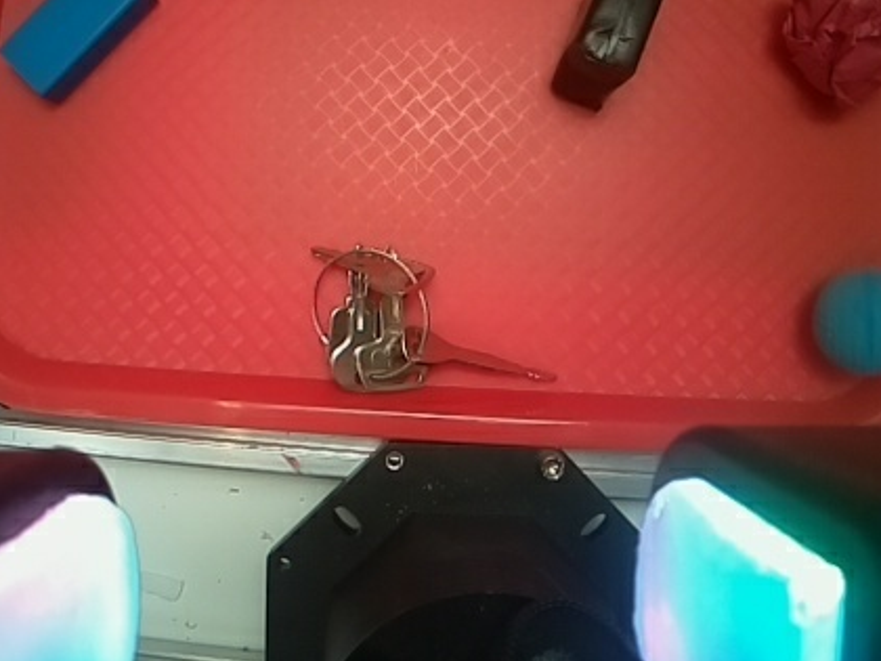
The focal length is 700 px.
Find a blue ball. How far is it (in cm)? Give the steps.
Pixel: (873, 320)
Endpoints: (872, 269), (872, 374)
Apparent span = 374 − 269 = 105 px
True span ≈ 4.0 cm
Depth = focal length × true span ÷ apparent span = 700 × 4.0 ÷ 105 = 26.7 cm
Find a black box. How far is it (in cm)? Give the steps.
Pixel: (611, 24)
Endpoints: (585, 12), (646, 39)
Apparent span = √((646 − 585)² + (39 − 12)²) = 67 px
True span ≈ 2.3 cm
Depth = focal length × true span ÷ apparent span = 700 × 2.3 ÷ 67 = 24.0 cm
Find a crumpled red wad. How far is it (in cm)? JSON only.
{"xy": [852, 43], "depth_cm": 24.4}
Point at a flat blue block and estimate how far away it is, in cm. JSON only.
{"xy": [76, 19], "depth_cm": 28.0}
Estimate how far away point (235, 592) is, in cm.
27.3
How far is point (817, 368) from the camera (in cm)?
27.1
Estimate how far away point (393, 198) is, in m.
0.280
